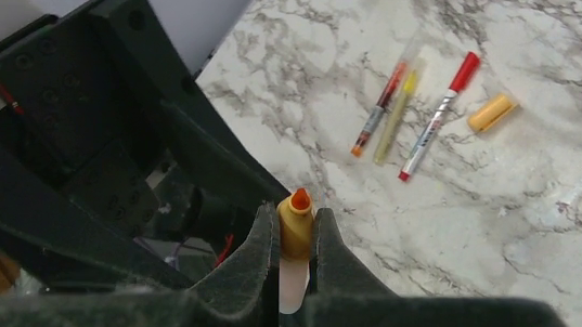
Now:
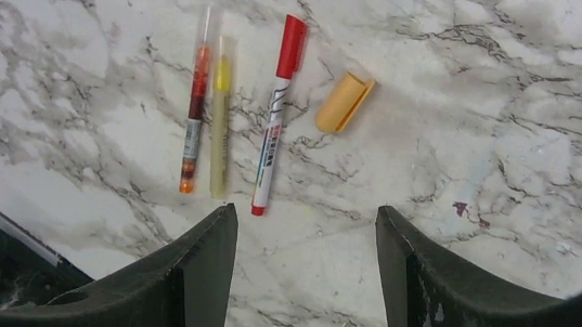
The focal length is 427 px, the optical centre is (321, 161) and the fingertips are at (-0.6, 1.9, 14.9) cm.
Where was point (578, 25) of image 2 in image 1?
out of view
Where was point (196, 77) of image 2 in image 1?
[390, 80]
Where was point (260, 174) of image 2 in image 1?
[414, 151]
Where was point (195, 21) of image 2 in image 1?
[402, 47]
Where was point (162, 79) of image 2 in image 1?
[365, 80]
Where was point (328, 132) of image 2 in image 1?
[473, 133]
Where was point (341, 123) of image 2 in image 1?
[485, 125]
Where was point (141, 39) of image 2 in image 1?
[361, 53]
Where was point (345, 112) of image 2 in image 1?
[490, 118]
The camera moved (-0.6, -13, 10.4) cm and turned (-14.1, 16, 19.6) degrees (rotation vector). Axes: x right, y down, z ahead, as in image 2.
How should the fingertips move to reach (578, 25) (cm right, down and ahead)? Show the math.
In image 1: out of view, so can't triangulate
Depth: about 23.6 cm
Right of the camera: about 14.4 cm
Down from the camera: about -7.6 cm
From the fingertips = (right, down, depth) - fingertips = (14.4, -7.6, 23.6) - (-0.6, 1.9, 14.9) = (15.0, -9.5, 8.7) cm
Between the fingers? no
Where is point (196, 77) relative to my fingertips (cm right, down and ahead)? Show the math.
In image 1: (390, 80)
Lens distortion: small
Without the rotation = (390, 80) rotated by (14.1, -16, -19.6) degrees = (219, -35)
Shift in y = -35 - 77 = -112 px
Pixels from centre = -35 - 161 = -196 px
Depth = (focal length * move down - pixels from centre * move ahead) / shift = (427 * (-13) - (-196) * 10.4) / (-112) = (-5551 - (-2038.4)) / (-112) = -3512.6 / (-112) = 31.4 cm
Right of the camera = (x - centre x) * depth / focal length = (196 - 321) * 31.4 / 427 = -9.2 cm
Down from the camera = (y - centre y) * depth / focal length = (77 - 161) * 31.4 / 427 = -6.2 cm
From the fingertips = (right, down, depth) - fingertips = (-9.2, -6.2, 31.4) - (-0.6, 1.9, 14.9) = (-8.6, -8.1, 16.5) cm
Between the fingers? no
